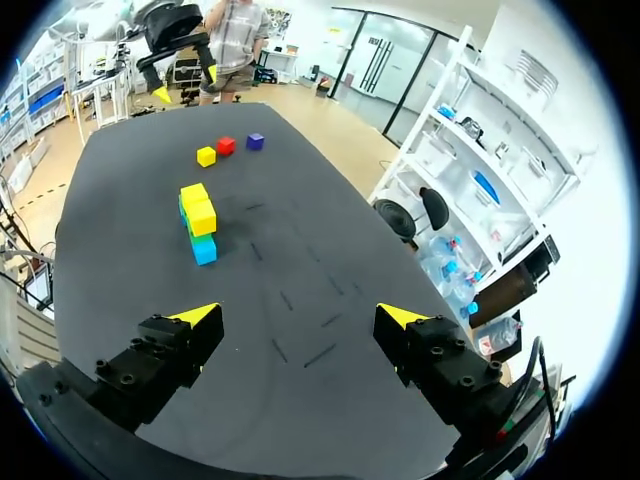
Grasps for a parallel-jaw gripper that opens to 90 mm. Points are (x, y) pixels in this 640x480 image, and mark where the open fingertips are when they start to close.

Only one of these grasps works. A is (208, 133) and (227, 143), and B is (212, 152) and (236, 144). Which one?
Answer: B

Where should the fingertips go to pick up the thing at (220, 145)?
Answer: [[215, 154], [238, 145]]

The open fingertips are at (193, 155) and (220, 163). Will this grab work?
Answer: Yes

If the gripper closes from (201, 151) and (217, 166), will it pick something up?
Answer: Yes

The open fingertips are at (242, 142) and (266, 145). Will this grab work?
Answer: Yes

